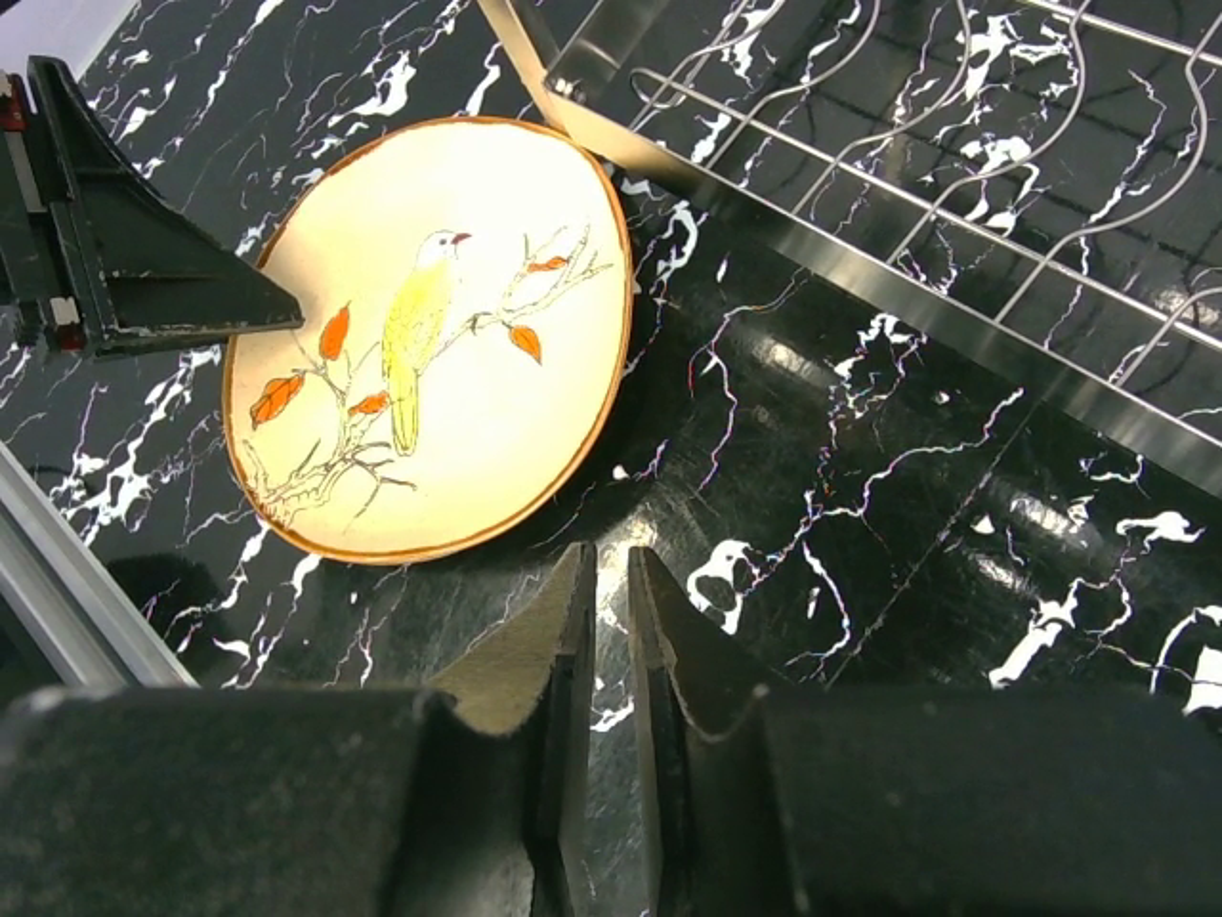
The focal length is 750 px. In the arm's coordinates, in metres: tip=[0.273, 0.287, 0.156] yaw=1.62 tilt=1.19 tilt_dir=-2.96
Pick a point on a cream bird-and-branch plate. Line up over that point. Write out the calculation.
Cream bird-and-branch plate: at (455, 262)
Spot straight below the gripper: (735, 626)
Gap right in the image: about -0.111 m
Gap up in the image: about 0.159 m
Image right, in the arm's axes = (cos(yaw), sin(yaw)) = (cos(1.62), sin(1.62)) = (-0.049, 0.999)
Image up, in the arm's axes = (-sin(yaw), cos(yaw)) = (-0.999, -0.049)
Move = gap right * image right + gap up * image up = -0.111 * (-0.049, 0.999) + 0.159 * (-0.999, -0.049) = (-0.153, -0.119) m
New position = tip + move = (0.273, 0.287) + (-0.153, -0.119) = (0.120, 0.168) m
Distance to move = sqrt((-0.153)^2 + (-0.119)^2) = 0.194 m
Lined up already (within 0.02 m)? 0.194 >= 0.02, so no
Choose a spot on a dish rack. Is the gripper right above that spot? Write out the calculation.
Dish rack: at (888, 186)
Spot straight below the gripper: (735, 626)
Gap right in the image: about 0.072 m
Gap up in the image: about 0.170 m
Image right, in the arm's axes = (cos(yaw), sin(yaw)) = (cos(1.62), sin(1.62)) = (-0.049, 0.999)
Image up, in the arm's axes = (-sin(yaw), cos(yaw)) = (-0.999, -0.049)
Move = gap right * image right + gap up * image up = 0.072 * (-0.049, 0.999) + 0.170 * (-0.999, -0.049) = (-0.173, 0.064) m
New position = tip + move = (0.273, 0.287) + (-0.173, 0.064) = (0.100, 0.351) m
Distance to move = sqrt((-0.173)^2 + 0.064^2) = 0.184 m
Lined up (within 0.02 m)? 0.184 >= 0.02, so no
